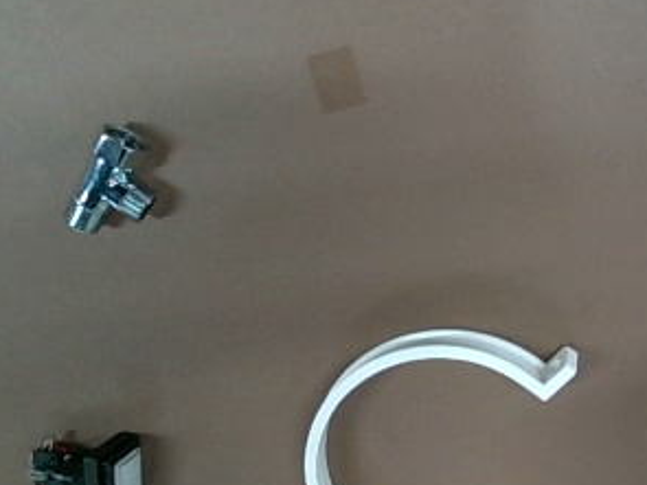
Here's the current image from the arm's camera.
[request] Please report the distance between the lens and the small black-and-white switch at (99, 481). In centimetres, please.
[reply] 49.9
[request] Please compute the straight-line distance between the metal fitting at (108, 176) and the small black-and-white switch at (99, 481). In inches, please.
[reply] 6.8
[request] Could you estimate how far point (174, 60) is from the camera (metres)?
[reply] 0.457
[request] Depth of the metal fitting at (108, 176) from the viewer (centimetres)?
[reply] 46.8
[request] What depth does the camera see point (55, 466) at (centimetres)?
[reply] 52.1
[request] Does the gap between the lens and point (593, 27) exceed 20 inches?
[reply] No.
